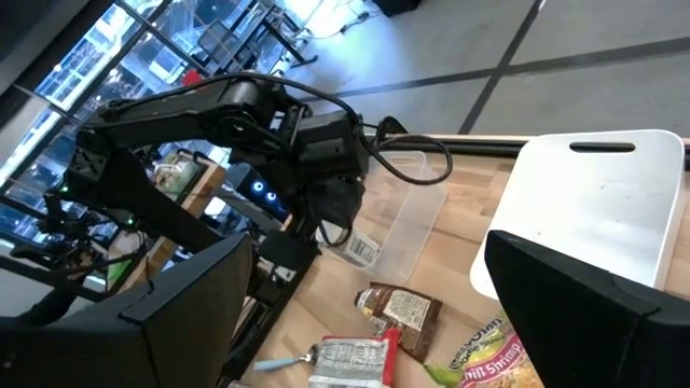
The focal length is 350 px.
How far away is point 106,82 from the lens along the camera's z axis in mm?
3806

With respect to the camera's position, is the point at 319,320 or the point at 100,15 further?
the point at 100,15

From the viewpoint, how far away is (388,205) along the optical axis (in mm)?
633

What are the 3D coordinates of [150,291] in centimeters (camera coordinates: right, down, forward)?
(-3.8, 2.0, 6.8)

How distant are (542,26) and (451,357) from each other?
2.140 metres

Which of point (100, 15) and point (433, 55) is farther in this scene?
point (100, 15)

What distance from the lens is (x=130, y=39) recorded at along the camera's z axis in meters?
3.807

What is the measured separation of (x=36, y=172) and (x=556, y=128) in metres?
4.940

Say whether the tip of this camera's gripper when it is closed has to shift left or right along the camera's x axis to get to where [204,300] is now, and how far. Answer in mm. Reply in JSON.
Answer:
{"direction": "left", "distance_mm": 41}

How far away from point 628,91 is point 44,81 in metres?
4.805

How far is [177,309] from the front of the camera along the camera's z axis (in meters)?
0.067

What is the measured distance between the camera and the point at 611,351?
0.209 feet

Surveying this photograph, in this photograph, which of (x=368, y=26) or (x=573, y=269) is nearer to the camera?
(x=573, y=269)

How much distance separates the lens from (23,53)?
134.53 inches

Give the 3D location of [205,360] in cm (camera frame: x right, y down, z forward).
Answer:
(-3.1, 3.8, 7.8)

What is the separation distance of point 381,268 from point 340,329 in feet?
0.382

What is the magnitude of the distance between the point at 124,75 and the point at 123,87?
130 millimetres

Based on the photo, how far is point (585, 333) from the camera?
2.74 inches

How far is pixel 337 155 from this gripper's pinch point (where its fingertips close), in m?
0.261

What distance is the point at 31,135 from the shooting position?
373.7 cm

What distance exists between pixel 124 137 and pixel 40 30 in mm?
4380

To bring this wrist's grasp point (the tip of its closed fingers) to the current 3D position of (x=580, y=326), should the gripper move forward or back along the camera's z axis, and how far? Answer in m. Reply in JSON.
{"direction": "back", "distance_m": 0.039}

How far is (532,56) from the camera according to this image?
1865 millimetres

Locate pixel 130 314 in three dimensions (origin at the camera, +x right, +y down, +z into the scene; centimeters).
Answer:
(-3.7, 2.1, 6.0)

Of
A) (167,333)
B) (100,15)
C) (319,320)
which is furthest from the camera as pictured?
(100,15)

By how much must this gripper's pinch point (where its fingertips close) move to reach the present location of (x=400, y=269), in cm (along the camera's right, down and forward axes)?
(7.6, 9.9, 41.9)

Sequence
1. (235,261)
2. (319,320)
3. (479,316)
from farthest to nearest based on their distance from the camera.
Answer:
(319,320), (479,316), (235,261)
